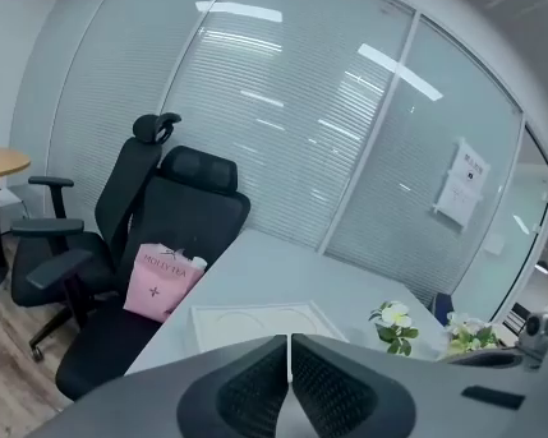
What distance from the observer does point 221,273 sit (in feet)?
1.659

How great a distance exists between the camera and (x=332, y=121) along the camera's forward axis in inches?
35.20

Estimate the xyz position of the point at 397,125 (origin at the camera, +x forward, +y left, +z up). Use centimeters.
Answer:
(87.5, -64.2, 51.4)

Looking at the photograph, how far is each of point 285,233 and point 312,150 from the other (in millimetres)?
439

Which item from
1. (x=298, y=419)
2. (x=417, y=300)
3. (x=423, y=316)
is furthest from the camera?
(x=417, y=300)

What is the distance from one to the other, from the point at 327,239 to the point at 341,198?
0.225 m

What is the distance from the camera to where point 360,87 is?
85.3 cm

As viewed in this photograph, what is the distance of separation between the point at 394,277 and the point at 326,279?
0.623 metres

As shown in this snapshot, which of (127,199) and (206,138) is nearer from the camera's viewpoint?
(127,199)

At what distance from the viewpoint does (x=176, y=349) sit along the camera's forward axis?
0.816ft

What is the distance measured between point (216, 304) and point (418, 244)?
116.1 cm

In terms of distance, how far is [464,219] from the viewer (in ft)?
3.041

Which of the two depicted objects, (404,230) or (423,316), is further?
(404,230)

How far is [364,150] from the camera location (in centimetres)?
90.2

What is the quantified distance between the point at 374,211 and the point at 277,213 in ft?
1.712

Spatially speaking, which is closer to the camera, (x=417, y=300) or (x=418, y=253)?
(x=417, y=300)

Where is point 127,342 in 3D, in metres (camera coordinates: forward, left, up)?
(0.468, 0.487, -0.383)

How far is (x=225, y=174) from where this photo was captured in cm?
88.2

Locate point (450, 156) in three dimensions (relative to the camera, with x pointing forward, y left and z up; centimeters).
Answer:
(87.5, -102.6, 40.6)

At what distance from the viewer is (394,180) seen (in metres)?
0.928

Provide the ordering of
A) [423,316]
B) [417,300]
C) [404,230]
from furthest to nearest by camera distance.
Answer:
[404,230] → [417,300] → [423,316]

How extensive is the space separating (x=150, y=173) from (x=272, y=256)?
57.9cm

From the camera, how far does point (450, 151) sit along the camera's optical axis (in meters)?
0.869
